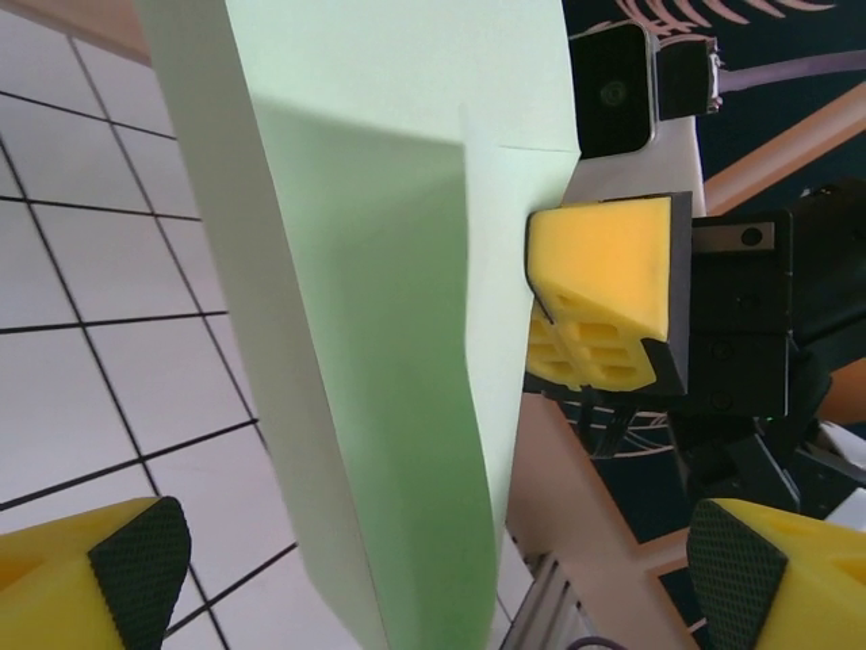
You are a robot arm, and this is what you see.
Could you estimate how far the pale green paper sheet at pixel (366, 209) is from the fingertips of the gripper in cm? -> 5.5 centimeters.
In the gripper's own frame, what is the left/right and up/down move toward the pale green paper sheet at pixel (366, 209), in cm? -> Left by 1.1 centimeters, up by 5.3 centimeters.
